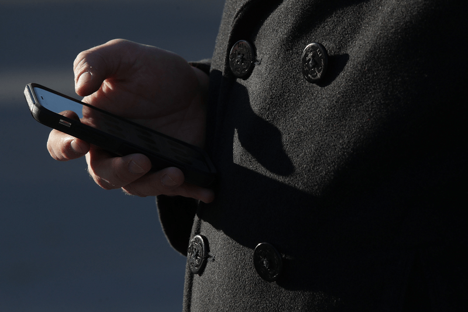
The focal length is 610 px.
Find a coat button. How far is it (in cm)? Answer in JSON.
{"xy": [267, 261], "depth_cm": 38.6}
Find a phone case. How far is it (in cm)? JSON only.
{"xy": [120, 146], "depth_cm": 41.7}
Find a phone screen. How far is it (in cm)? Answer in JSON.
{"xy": [123, 129], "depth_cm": 44.4}
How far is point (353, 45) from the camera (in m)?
0.358
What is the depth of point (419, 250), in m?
0.346
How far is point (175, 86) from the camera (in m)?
0.484
